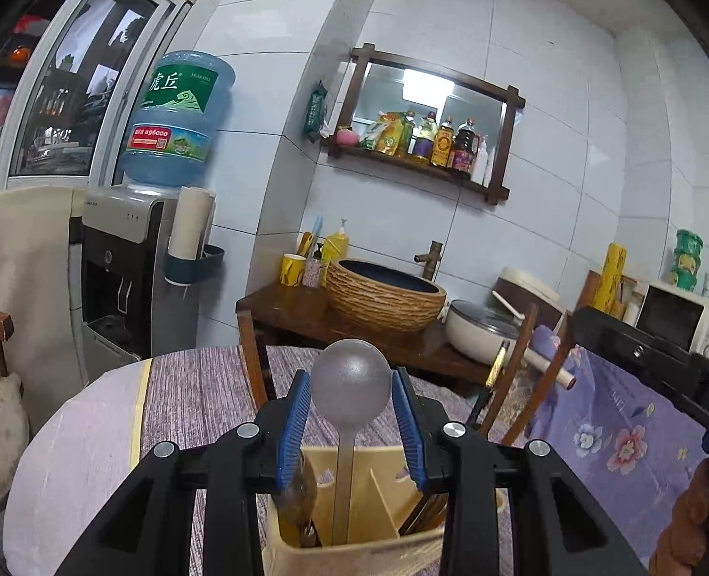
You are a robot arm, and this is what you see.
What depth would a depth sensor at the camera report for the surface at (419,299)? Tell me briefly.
Depth: 75.6 centimetres.
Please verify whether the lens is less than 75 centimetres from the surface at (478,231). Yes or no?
No
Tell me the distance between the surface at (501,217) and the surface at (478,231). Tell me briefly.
Looks like 12.2 centimetres.
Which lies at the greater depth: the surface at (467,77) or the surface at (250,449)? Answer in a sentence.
The more distant is the surface at (467,77).
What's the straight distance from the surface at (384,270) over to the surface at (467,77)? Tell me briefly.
Roughly 92.3 centimetres.
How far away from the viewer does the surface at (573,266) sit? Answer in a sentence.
Its depth is about 105.9 centimetres.
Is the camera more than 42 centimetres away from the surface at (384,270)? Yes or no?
Yes
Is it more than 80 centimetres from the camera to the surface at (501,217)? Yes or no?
Yes
